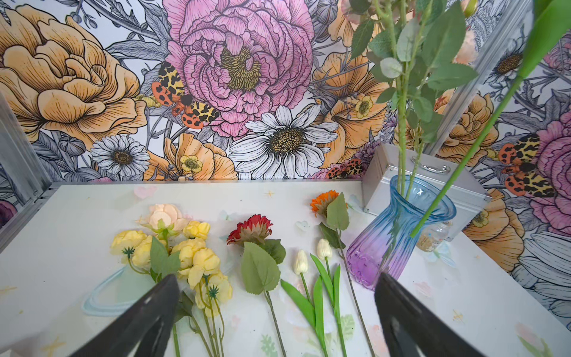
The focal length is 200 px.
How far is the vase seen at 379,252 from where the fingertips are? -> About 36.0 centimetres
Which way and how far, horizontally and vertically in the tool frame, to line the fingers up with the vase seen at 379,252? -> Right: 19.3 centimetres; down: 21.3 centimetres
